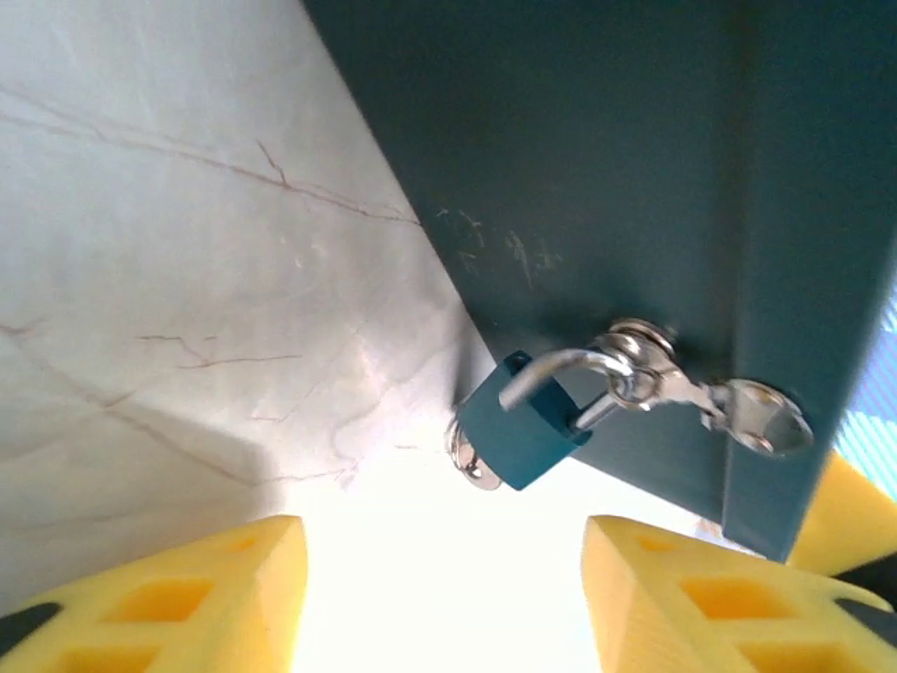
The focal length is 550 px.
Relative to where the gripper currently aims, the tiny blue padlock at (524,440) lies 0.7 inches right and 0.1 inches up.
The forward distance from the fingertips along the gripper's pointing direction to the tiny blue padlock at (524,440) is 1.1 inches.
